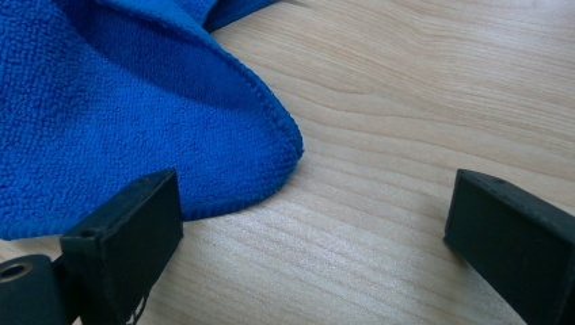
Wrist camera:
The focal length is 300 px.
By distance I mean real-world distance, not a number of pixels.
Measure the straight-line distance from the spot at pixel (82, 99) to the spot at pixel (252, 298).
10.5 centimeters or so.
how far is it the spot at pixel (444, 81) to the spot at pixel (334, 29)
5.7 centimeters
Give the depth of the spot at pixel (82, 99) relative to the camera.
It's roughly 12.1 centimeters from the lens.
